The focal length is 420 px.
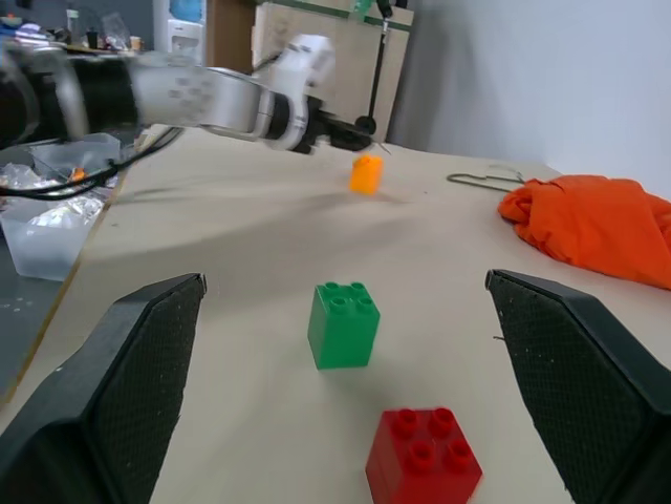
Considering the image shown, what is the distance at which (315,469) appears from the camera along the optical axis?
18.2 centimetres

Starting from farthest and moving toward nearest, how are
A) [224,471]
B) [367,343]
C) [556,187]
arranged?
[556,187], [367,343], [224,471]

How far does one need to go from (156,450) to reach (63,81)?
29.7cm

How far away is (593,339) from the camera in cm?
6.7

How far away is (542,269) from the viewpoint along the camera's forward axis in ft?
1.381

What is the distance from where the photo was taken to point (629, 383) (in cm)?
5.9

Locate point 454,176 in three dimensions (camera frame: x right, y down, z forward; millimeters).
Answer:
(209, -125, 700)

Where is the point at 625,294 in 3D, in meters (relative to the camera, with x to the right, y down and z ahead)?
(0.291, 0.043, 0.404)

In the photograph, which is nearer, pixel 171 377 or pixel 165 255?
pixel 171 377

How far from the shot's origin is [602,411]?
64 mm

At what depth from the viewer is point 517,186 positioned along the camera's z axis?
71.4cm

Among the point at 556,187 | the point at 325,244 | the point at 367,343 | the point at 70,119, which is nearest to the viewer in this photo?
the point at 367,343

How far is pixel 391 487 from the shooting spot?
15.6 centimetres

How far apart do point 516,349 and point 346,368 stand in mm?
163

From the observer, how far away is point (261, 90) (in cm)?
38.0

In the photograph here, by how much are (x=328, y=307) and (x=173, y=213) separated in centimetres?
22.4

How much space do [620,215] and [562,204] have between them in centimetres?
5.6

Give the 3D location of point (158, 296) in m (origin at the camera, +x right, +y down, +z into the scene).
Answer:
(-0.033, 0.009, 0.080)

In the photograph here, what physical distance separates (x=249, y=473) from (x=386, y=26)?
1.304 metres

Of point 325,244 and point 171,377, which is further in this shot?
point 325,244

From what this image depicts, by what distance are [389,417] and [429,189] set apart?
0.480 meters

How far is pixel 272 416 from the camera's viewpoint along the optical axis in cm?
20.4

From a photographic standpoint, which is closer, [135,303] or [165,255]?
[135,303]
